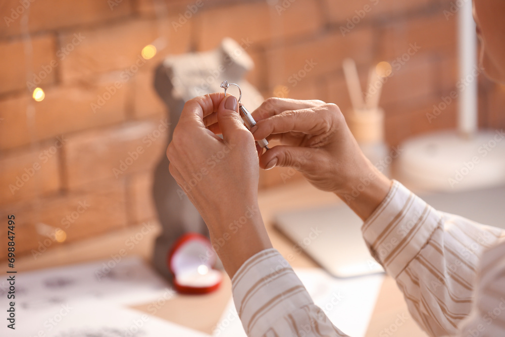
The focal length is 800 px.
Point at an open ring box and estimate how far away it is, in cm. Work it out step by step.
Location: (194, 265)
Opposite edges: (185, 234), (202, 293)
Size in pixels = √((202 - 185)² + (293 - 234)²) = 61 px
Actual size ≈ 7.0 cm
Depth = focal length · actual size / size in pixels = 800 · 7.0 / 61 = 91.8 cm
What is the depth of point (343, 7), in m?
1.178
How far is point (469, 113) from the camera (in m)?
1.192
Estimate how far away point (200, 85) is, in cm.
90.4
